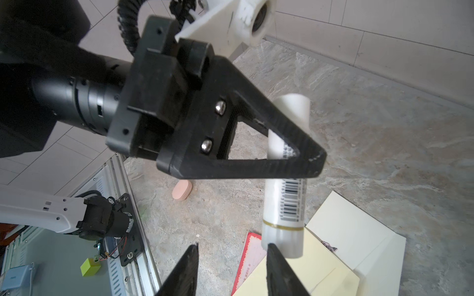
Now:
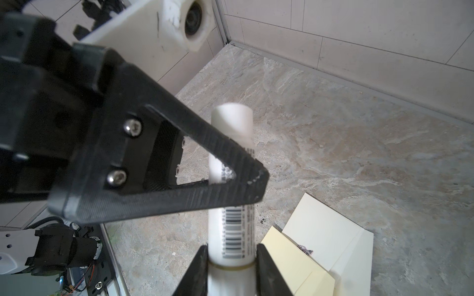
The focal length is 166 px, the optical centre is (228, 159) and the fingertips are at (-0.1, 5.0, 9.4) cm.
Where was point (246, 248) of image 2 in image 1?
[299, 214]
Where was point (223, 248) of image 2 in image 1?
[281, 212]
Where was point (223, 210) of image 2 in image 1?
[283, 182]
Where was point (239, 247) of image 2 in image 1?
[295, 212]
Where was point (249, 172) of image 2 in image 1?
[311, 151]
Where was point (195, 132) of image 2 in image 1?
[269, 115]
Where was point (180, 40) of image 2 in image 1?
[246, 36]
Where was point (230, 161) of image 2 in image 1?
[295, 141]
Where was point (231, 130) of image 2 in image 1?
[294, 116]
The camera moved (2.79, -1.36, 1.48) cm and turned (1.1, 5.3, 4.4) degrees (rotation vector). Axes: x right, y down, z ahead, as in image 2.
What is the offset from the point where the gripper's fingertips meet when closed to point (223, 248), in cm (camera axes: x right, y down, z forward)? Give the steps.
In image 1: (281, 212)
Lens distortion: small
With the camera's turn undone = (281, 212) rotated by (-1.1, -5.3, -4.4) degrees = (269, 211)
Shift in x = 269 - 223 = 46 px
Pixels from centre = 269 - 228 = 41 px
Depth = (focal length * move right - pixels from centre * move ahead) / shift = (166 * 2.79 - 41 * 1.48) / 46 = (463.14 - 60.68) / 46 = 402.46 / 46 = 8.7 cm
Right of the camera ~ -0.3 cm
Down from the camera ~ 4.4 cm
Offset = (right, down, depth) - fingertips = (-0.3, 4.4, 8.7) - (-0.1, 5.0, 9.4) = (-0.2, -0.6, -0.7) cm
If I closed now, would that point be between the fingertips? yes
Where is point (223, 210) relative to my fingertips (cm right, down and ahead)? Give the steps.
In image 1: (283, 182)
Lens distortion: small
With the camera's turn undone = (283, 182) rotated by (-1.1, -5.3, -4.4) degrees = (268, 181)
Shift in x = 268 - 223 = 45 px
Pixels from centre = 268 - 228 = 40 px
Depth = (focal length * move right - pixels from centre * move ahead) / shift = (166 * 2.79 - 40 * 1.48) / 45 = (463.14 - 59.2) / 45 = 403.94 / 45 = 9.0 cm
Right of the camera ~ -0.3 cm
Down from the camera ~ 2.6 cm
Offset = (right, down, depth) - fingertips = (-0.3, 2.6, 9.0) - (-0.1, 5.0, 9.4) = (-0.2, -2.4, -0.4) cm
If I closed now, would that point be between the fingertips? no
